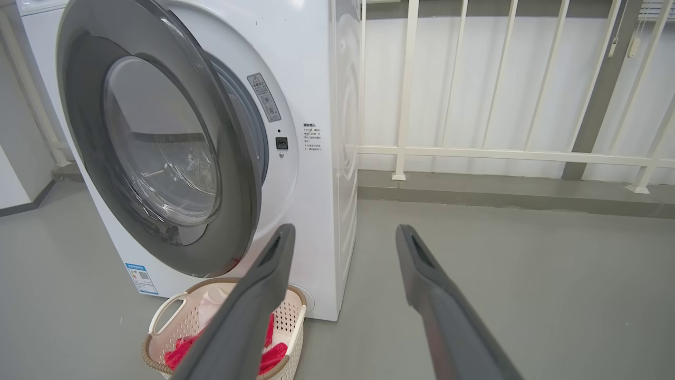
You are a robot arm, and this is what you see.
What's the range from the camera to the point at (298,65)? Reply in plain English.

The point at (298,65) sits 40.7 cm from the camera.

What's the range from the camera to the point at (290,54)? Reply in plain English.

The point at (290,54) sits 40.1 cm from the camera.

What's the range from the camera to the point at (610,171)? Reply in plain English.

The point at (610,171) sits 131.1 cm from the camera.

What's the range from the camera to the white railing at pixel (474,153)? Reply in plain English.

The white railing at pixel (474,153) sits 130.6 cm from the camera.

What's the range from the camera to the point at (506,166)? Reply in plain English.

The point at (506,166) sits 143.5 cm from the camera.

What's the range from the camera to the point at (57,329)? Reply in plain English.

The point at (57,329) sits 68.9 cm from the camera.

